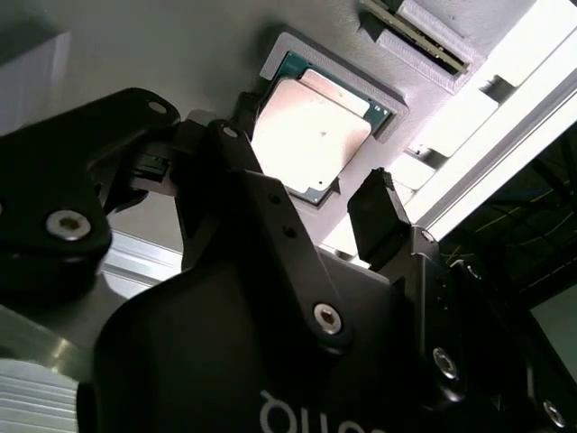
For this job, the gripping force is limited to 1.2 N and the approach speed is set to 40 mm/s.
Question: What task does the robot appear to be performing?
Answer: The robot appears to be picking up or placing a computer component at a holder.

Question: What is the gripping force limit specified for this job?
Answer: 1.2 N

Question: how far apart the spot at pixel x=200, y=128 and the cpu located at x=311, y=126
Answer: 0.046m

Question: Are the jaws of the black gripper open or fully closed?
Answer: Open

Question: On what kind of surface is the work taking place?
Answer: The work is taking place on a smooth grey surface with metal framing nearby.

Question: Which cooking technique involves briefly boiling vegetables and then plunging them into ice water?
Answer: Blanching

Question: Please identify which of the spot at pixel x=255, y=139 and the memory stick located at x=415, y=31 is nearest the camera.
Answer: the memory stick located at x=415, y=31

